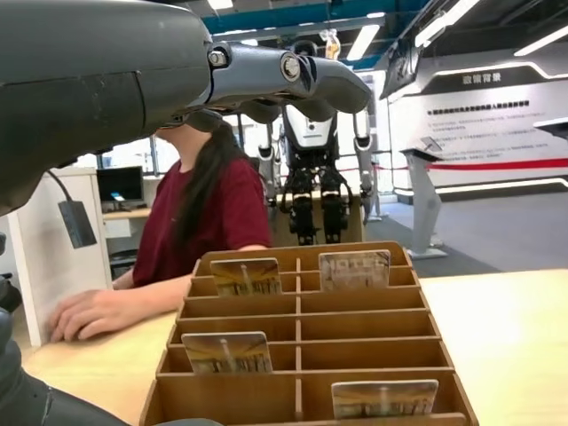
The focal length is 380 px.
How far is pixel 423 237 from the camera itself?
140.41 inches

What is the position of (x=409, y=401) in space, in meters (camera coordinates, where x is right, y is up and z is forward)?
(0.068, -0.103, 0.212)

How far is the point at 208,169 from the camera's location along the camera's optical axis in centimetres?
86.3

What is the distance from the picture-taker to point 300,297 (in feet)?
1.032

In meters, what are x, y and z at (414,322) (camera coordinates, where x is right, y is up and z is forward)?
(0.094, -0.080, 0.285)

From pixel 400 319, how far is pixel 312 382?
0.083m

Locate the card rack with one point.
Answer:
(304, 341)

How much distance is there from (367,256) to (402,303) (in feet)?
0.163

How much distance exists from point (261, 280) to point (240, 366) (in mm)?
77

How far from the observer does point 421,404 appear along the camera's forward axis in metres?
0.215

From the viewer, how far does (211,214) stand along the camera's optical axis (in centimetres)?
85.3

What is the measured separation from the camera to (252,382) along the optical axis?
0.251m

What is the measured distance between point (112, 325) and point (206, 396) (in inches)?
13.86

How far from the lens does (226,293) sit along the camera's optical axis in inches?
12.60

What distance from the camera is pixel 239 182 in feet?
2.726

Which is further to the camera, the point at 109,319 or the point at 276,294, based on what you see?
the point at 109,319
